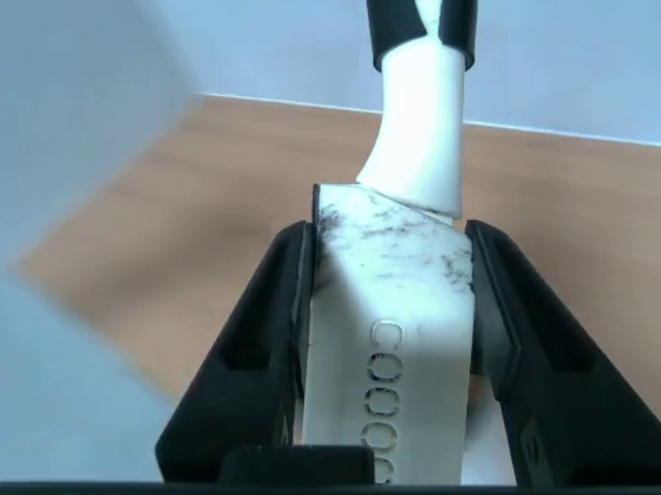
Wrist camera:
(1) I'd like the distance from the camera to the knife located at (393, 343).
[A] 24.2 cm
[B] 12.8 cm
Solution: [B]
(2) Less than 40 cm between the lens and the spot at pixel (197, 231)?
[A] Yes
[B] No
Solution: [B]
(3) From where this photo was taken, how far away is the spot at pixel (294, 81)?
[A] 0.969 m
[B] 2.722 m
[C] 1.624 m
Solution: [A]
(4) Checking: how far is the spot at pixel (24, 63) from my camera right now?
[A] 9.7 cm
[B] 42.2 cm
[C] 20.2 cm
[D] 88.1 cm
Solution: [D]
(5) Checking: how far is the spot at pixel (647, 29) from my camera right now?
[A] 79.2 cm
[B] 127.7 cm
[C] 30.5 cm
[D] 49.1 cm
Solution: [D]
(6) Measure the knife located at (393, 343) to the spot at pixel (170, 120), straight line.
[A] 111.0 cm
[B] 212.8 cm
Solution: [A]
